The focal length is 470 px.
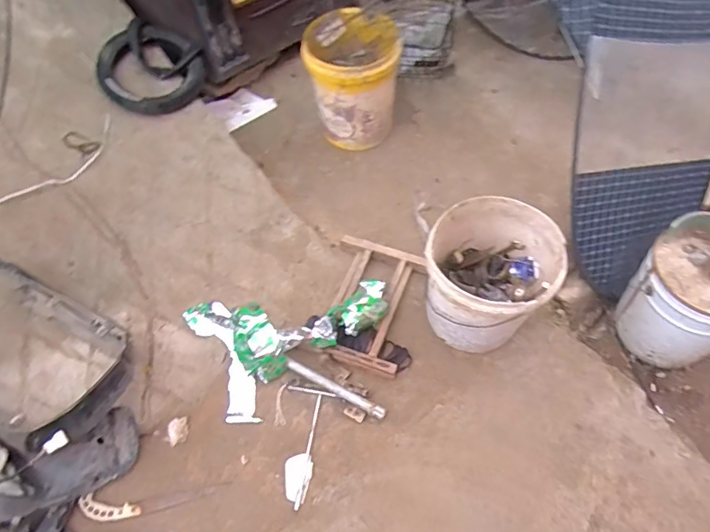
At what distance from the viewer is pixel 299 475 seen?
1.195 m

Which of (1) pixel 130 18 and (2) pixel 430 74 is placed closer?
(1) pixel 130 18

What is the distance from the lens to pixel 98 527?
1.122m

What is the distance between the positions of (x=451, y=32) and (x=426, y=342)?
120.7 cm

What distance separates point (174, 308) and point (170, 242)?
0.200 m

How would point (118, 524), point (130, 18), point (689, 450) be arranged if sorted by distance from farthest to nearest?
point (130, 18) → point (689, 450) → point (118, 524)

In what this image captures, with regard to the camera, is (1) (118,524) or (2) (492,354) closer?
(1) (118,524)

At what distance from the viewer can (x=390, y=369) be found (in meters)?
1.271

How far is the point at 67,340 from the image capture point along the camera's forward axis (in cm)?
132.5

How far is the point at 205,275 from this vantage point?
4.798 ft

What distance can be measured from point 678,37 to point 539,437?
1.162 metres

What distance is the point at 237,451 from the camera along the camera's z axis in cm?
122.9

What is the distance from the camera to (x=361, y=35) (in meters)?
1.377

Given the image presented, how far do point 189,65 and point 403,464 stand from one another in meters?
1.413

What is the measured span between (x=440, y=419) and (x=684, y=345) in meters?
0.731

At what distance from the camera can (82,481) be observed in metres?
1.147

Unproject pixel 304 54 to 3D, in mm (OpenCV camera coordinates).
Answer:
(-157, -664, 1488)

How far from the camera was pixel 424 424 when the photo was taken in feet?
4.089

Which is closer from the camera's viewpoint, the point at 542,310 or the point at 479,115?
the point at 542,310

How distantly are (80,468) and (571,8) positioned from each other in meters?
1.682

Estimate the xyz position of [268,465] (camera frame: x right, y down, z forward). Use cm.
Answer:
(-22.0, 50.8, 120.9)

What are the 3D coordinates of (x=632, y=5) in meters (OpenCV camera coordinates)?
(0.731, -0.686, 1.225)

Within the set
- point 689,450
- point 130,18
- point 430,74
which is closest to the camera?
point 689,450
